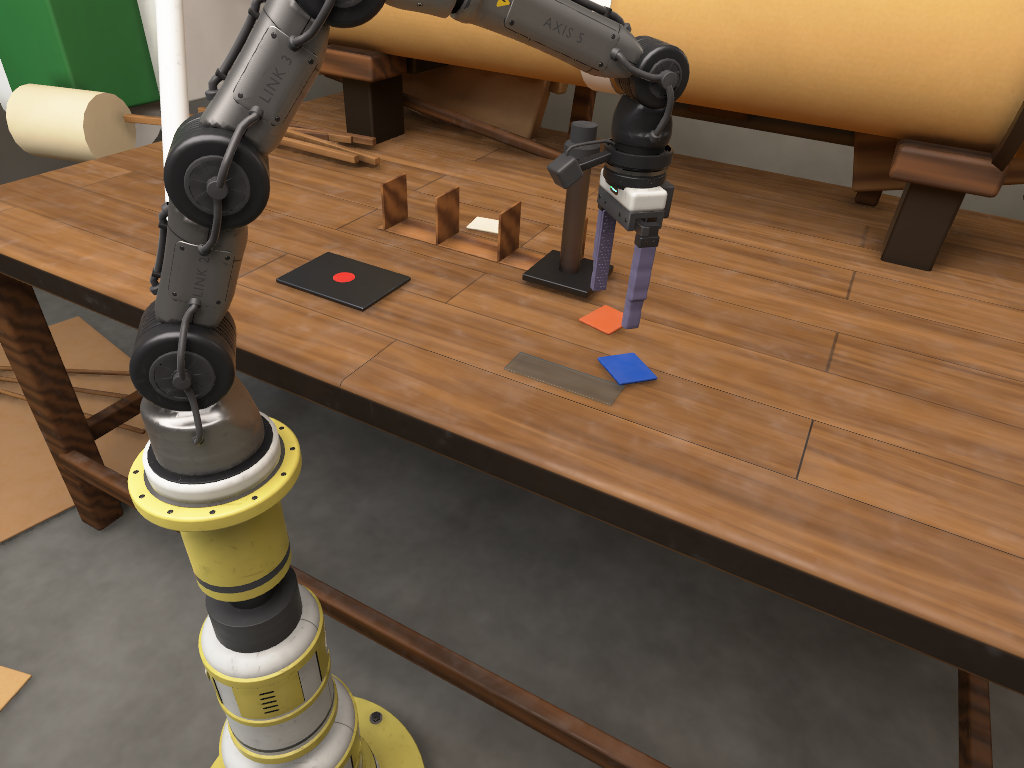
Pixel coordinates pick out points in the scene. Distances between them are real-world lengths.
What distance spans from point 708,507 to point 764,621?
42.35 inches

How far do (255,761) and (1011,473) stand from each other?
1075 millimetres

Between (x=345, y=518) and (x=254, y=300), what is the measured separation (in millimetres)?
927

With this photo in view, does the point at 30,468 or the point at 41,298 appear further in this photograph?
the point at 41,298

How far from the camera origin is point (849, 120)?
3.925 feet

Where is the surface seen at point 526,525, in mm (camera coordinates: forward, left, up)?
(1859, -40, -387)

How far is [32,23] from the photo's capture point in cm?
171.5

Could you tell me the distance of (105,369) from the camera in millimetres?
2329

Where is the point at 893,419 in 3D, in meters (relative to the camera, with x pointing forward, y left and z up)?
(0.893, -0.502, -0.047)

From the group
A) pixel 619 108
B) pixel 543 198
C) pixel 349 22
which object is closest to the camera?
pixel 349 22

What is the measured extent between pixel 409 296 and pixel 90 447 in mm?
1073

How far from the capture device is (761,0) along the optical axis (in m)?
1.132

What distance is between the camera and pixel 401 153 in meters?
1.702

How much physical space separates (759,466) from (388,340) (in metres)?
0.534

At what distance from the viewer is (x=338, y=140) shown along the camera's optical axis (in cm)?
170.9

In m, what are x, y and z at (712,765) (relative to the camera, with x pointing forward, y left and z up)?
(1.361, -0.402, -0.765)

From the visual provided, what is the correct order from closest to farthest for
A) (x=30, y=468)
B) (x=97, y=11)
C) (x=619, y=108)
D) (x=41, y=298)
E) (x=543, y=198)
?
(x=619, y=108) → (x=543, y=198) → (x=97, y=11) → (x=30, y=468) → (x=41, y=298)

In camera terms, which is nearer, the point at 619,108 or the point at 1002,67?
the point at 619,108

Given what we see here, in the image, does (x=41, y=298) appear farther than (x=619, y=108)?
Yes

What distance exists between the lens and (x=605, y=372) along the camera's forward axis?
95.0 centimetres

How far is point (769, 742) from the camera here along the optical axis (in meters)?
1.404

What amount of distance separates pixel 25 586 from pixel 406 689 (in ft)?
3.170

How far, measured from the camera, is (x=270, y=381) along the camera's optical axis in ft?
3.192
